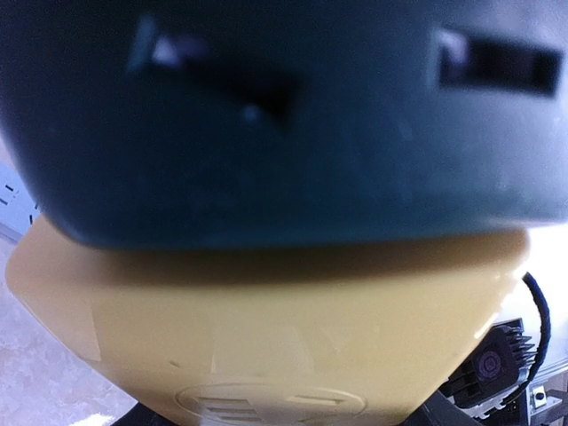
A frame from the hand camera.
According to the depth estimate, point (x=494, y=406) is 134 millimeters from the camera.
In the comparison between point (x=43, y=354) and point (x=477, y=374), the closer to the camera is point (x=477, y=374).
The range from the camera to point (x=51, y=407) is 172 millimeters.
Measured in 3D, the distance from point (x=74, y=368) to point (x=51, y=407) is 44 millimeters.
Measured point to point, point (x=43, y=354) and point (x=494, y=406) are 330 millimeters apart.
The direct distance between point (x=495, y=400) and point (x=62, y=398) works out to 316 millimeters.
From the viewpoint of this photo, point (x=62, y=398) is 185 millimeters away.
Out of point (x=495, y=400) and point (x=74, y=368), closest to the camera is point (x=495, y=400).
